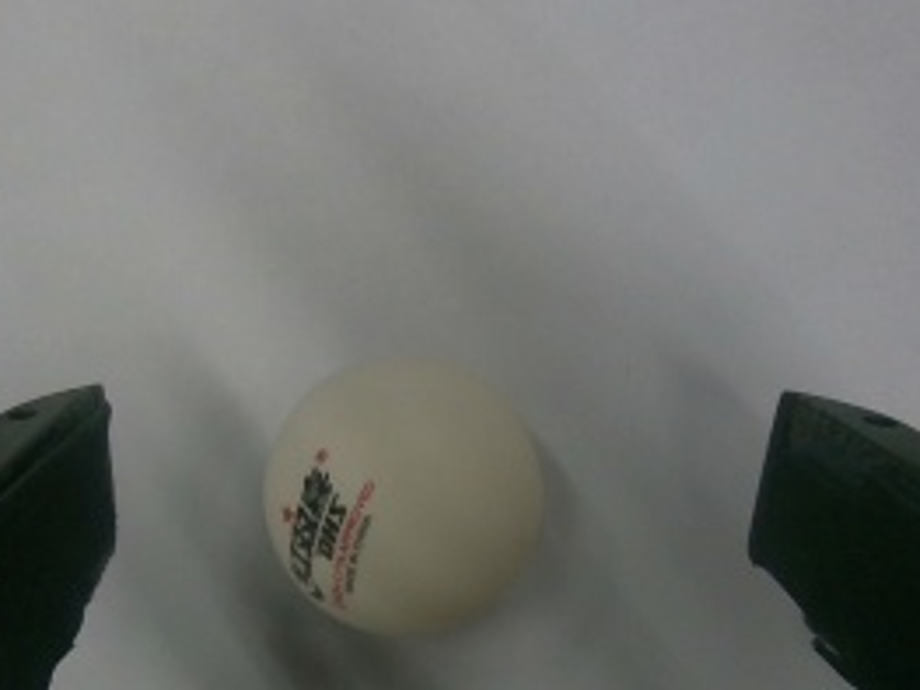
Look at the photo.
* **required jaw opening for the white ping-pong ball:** 3.9 centimeters.
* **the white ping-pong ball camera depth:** 9.6 centimeters.
